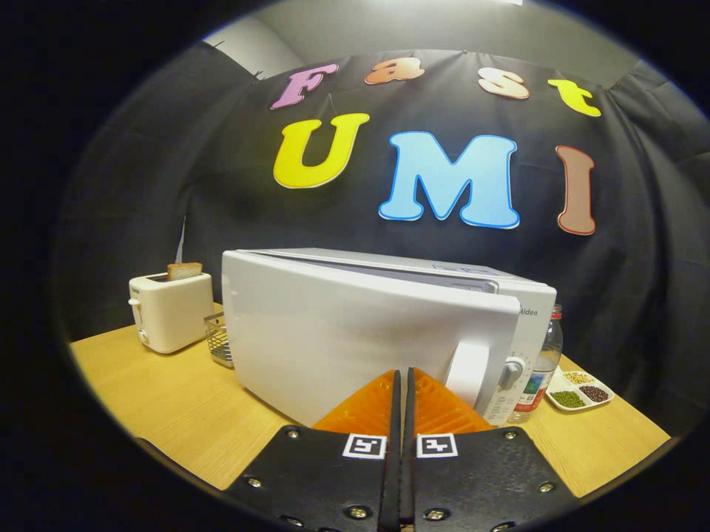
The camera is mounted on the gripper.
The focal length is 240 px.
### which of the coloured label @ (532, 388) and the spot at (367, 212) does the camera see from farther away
The spot at (367, 212) is the farther one.

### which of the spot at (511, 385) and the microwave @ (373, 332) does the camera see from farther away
The spot at (511, 385) is the farther one.

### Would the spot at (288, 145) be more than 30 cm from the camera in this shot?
Yes.

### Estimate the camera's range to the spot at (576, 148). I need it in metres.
It's 0.393 m away.

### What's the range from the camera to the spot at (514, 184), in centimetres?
47.1 cm or so.

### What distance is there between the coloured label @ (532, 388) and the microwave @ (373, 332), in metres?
Roughly 0.249 m.

